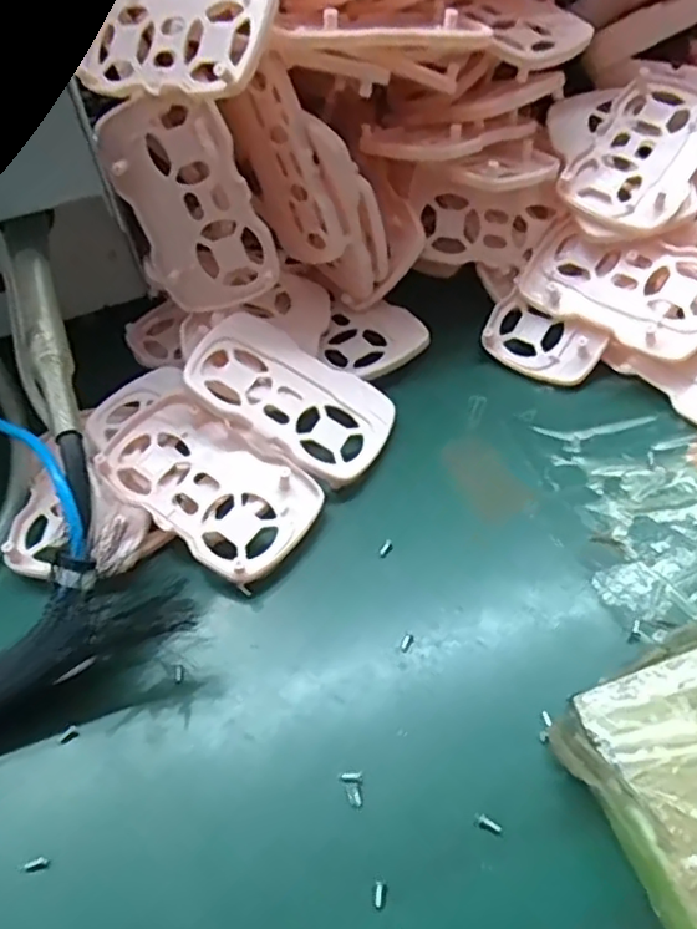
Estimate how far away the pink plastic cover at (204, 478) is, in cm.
29.9
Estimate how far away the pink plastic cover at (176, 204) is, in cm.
30.5
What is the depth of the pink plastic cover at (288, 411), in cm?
31.6
